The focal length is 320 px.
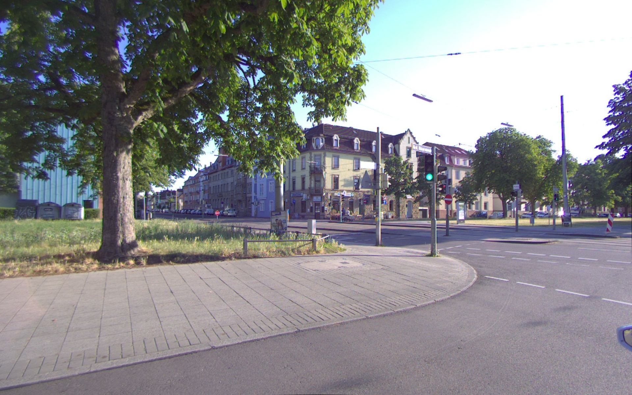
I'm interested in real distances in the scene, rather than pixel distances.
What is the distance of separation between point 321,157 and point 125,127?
48.6 meters

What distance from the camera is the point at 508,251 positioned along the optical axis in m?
11.1

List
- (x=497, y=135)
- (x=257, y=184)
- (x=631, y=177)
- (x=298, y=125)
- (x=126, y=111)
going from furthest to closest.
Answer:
1. (x=257, y=184)
2. (x=497, y=135)
3. (x=631, y=177)
4. (x=298, y=125)
5. (x=126, y=111)

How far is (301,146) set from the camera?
5783cm

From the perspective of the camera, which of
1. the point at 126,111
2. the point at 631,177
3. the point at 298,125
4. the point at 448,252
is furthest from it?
the point at 631,177

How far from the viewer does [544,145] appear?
201 feet

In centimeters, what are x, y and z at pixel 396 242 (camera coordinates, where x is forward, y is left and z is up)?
(1455, -349, -183)

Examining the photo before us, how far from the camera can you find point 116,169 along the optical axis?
708 centimetres

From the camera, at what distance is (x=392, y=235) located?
17118 millimetres

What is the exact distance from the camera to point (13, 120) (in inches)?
392

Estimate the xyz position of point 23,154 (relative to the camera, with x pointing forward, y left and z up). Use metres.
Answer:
(10.63, 9.69, 1.43)

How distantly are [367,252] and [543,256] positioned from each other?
552cm

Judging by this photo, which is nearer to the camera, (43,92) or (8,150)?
(43,92)

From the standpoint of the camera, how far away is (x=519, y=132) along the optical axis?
55.3 meters

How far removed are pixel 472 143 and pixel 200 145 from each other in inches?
2332

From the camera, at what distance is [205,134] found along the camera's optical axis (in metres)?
12.1

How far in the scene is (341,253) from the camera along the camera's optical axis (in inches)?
350

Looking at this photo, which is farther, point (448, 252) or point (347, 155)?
point (347, 155)

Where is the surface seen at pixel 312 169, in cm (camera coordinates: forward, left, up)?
(5443, 94, 489)

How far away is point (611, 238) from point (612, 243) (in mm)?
2796

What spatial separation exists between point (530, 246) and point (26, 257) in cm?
1515

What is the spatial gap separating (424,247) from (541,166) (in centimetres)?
6455
